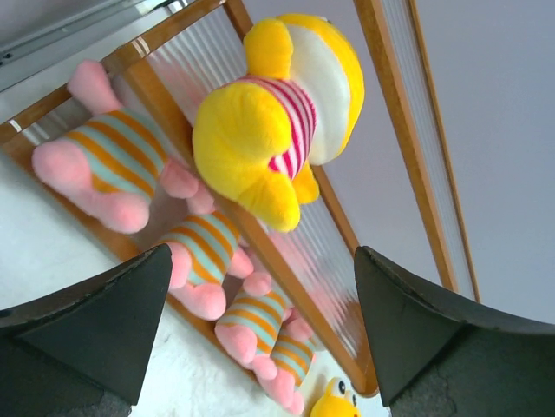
[request] Robot, how far forward along the gripper's pointing direction is the yellow toy seen at x=284, y=119 from your fingertips? [metres]
[reply] 0.077
[request] sideways offset the yellow toy seen at x=284, y=119 vs gripper
[metres]
[reply] 0.008 to the right
